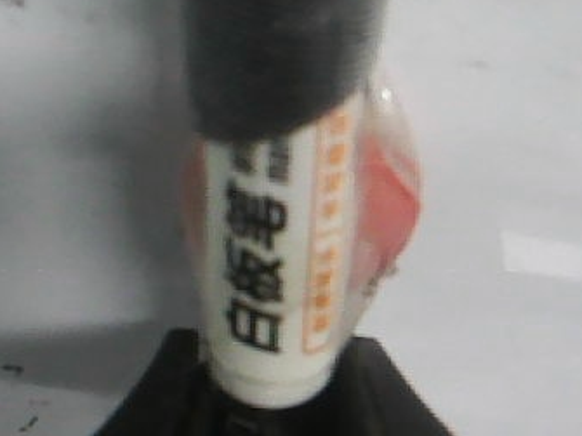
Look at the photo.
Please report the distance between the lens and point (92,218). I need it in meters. 0.118 meters
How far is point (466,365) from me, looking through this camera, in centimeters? 13.5 centimeters
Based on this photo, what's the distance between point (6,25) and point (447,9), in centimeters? 5.2 centimeters
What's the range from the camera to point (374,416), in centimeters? 9.5 centimeters
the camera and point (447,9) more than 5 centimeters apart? yes
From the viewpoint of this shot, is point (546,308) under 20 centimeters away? yes
